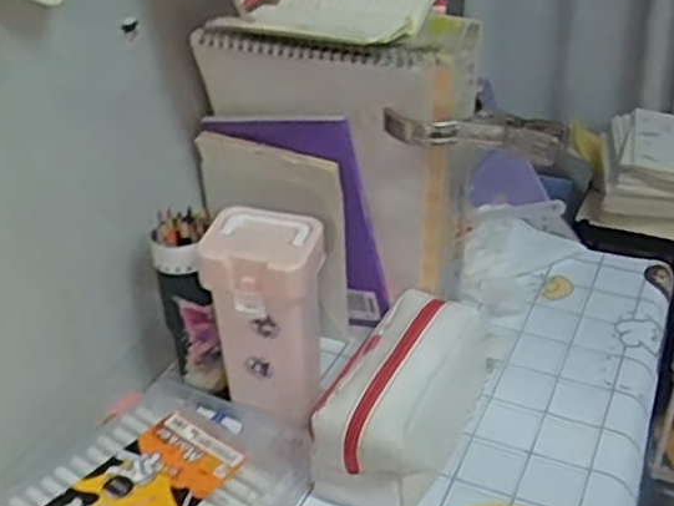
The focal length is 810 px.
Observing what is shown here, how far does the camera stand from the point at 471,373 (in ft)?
2.325

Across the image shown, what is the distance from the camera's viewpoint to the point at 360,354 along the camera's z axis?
65.8cm

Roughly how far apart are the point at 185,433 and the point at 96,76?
10.38 inches

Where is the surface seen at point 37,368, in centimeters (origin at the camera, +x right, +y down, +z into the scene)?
(-22.0, 8.6, 62.2)

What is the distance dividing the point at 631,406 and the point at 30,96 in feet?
1.765

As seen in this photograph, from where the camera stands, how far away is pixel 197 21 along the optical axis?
672mm

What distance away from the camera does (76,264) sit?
0.620m

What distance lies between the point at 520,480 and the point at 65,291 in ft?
1.234

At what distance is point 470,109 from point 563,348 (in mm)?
263

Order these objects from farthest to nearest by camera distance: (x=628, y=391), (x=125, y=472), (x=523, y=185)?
(x=523, y=185)
(x=628, y=391)
(x=125, y=472)

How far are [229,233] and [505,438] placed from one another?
0.924 ft

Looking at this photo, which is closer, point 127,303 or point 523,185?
point 127,303

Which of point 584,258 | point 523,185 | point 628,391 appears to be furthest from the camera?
point 523,185

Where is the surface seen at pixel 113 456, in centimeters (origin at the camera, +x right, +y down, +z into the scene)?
(-15.8, 14.6, 59.3)

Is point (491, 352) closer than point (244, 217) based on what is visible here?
No

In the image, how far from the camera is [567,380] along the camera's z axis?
72.8cm

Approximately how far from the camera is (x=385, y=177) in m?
0.677

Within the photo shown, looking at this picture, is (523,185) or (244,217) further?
(523,185)

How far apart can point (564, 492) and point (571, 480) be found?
0.015 meters

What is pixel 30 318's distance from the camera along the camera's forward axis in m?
0.607

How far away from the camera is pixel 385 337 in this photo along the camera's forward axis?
66.0 centimetres

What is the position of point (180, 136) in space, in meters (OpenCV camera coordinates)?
(-0.130, -0.097, 0.700)

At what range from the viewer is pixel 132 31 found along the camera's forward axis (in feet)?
2.016
